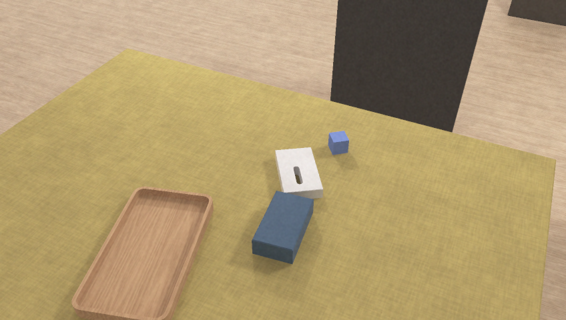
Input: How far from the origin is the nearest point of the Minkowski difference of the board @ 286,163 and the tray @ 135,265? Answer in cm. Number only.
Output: 9
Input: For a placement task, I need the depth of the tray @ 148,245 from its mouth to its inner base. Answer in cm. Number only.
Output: 1
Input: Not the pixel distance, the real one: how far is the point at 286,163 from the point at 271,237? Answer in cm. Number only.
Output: 14
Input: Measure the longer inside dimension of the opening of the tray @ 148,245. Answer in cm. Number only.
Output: 17
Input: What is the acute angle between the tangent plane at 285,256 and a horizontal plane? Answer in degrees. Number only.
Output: 90
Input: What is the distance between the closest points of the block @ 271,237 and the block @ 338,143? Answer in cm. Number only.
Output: 11
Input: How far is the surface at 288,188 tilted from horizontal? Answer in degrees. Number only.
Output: 0
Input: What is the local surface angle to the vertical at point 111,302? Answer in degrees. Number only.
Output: 90
